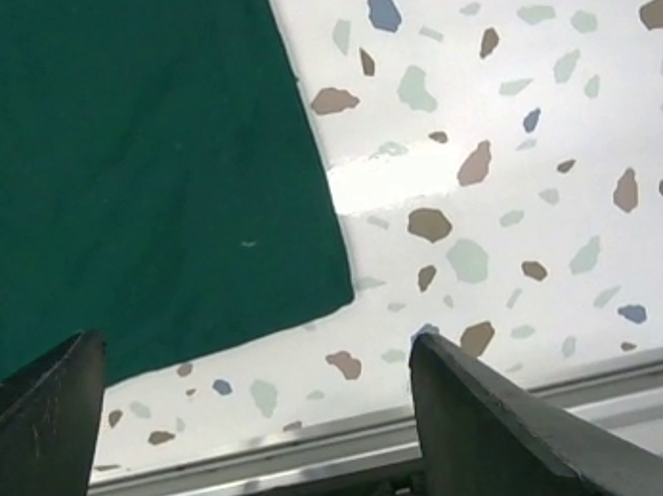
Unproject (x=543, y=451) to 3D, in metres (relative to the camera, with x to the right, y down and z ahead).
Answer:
(0.024, 0.024, 0.089)

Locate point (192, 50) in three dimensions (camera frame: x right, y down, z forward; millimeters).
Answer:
(-60, -85, 320)

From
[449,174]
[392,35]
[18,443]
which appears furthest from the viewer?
[449,174]

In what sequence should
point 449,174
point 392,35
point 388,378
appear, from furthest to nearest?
point 388,378
point 449,174
point 392,35

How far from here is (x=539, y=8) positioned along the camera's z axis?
0.337m

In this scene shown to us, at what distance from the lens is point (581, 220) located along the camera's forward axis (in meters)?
0.368

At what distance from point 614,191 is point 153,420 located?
0.248 meters

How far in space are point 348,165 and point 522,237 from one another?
0.092 m

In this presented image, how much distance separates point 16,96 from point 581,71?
25.0 centimetres

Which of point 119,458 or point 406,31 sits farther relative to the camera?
point 119,458

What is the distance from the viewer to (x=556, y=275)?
1.230ft

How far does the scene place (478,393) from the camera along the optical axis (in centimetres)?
11.1

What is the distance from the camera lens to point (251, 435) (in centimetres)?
37.8

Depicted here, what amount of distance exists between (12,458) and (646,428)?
37.9 cm

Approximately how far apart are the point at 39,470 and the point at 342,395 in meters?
0.282

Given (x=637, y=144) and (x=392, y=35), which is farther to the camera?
(x=637, y=144)

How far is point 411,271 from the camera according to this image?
0.364m

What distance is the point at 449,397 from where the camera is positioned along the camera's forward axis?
123 mm

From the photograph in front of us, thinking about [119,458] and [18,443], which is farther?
[119,458]

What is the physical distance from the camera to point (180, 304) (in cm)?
34.9

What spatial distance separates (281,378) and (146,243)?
9.6 cm

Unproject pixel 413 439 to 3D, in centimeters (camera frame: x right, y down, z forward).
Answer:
(4.2, 9.8, 38.9)

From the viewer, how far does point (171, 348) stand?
354 mm
